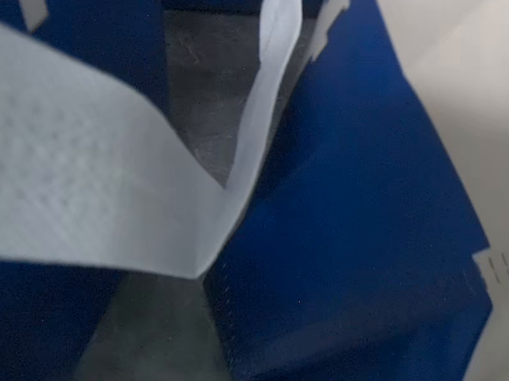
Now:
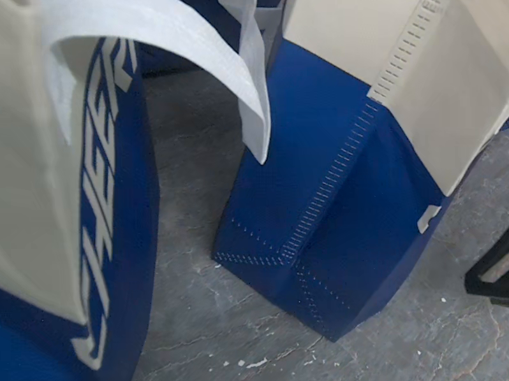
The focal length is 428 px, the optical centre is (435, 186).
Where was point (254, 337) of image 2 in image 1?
out of view
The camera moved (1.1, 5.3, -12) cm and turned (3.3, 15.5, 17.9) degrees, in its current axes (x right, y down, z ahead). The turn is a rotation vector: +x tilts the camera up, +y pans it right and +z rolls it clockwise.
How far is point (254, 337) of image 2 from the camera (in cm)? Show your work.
Match in image 1: out of view, so can't triangulate
Estimated depth ~ 30.5 cm
